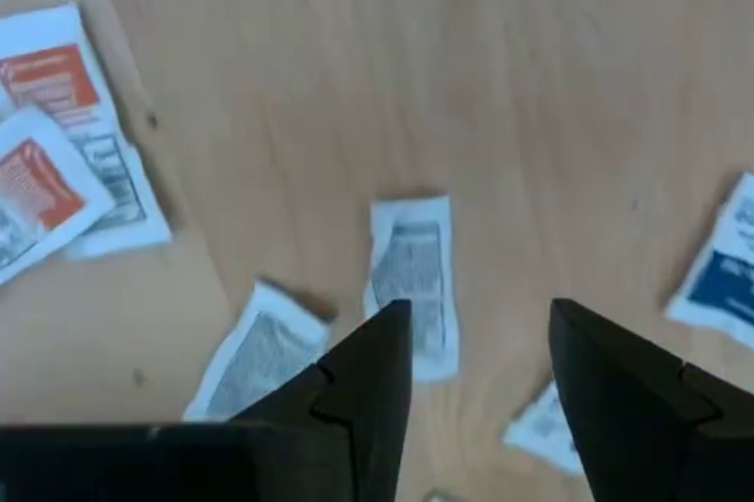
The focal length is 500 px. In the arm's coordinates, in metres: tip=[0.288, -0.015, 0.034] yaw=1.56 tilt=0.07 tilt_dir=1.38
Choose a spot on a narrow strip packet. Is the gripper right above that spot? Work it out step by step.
Narrow strip packet: at (415, 281)
Spot straight below the gripper: (459, 249)
Gap right in the image ~ -0.012 m
Gap up in the image ~ -0.009 m
Image right, in the arm's axes = (cos(yaw), sin(yaw)) = (cos(1.56), sin(1.56)) = (0.011, 1.000)
Image up, in the arm's axes = (-sin(yaw), cos(yaw)) = (-1.000, 0.011)
Move = gap right * image right + gap up * image up = -0.012 * (0.011, 1.000) + (-0.009) * (-1.000, 0.011) = (0.009, -0.012) m
Goal = tip + move = (0.288, -0.015) + (0.009, -0.012) = (0.297, -0.027) m
Length of the move = sqrt(0.009**2 + (-0.012)**2) = 0.015 m
Lined up (within 0.02 m)? 0.015 < 0.02, so yes
